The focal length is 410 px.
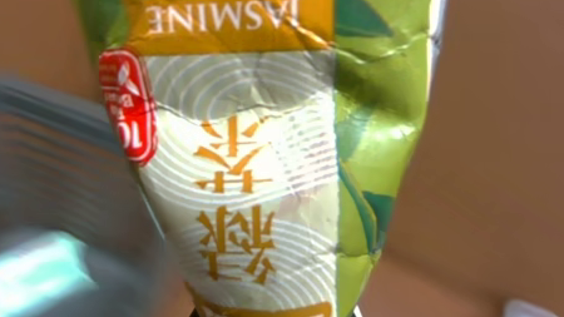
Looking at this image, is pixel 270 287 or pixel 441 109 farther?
pixel 441 109

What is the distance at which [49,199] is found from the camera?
489mm

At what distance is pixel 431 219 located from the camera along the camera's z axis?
24.38 inches

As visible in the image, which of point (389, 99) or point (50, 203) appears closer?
point (389, 99)

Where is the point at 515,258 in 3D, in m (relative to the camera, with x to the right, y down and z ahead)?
(0.332, 0.142, 0.597)

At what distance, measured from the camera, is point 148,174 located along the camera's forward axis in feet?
0.196

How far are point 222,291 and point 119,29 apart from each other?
42 mm

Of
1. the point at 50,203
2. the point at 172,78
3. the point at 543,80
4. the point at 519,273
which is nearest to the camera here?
the point at 172,78

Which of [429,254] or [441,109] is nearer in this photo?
[441,109]

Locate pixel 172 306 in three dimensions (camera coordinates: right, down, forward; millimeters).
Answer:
(-147, 197, 539)

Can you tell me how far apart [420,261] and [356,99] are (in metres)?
0.679

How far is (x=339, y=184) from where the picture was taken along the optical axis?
6.1 cm

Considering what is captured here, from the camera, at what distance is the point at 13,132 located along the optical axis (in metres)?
0.411

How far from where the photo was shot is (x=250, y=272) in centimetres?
6.1

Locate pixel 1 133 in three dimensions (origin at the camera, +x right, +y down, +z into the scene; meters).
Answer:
(-0.292, -0.026, 0.406)

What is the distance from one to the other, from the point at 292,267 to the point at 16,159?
47.8 centimetres

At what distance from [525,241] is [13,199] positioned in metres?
0.666

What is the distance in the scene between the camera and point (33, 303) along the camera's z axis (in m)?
0.489

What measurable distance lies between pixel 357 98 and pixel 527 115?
48.4 cm

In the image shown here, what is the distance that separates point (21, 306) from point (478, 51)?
1.997 ft

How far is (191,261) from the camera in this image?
62 mm

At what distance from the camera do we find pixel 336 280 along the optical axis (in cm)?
6.3

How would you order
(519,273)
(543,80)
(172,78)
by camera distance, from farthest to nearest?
(519,273) > (543,80) > (172,78)
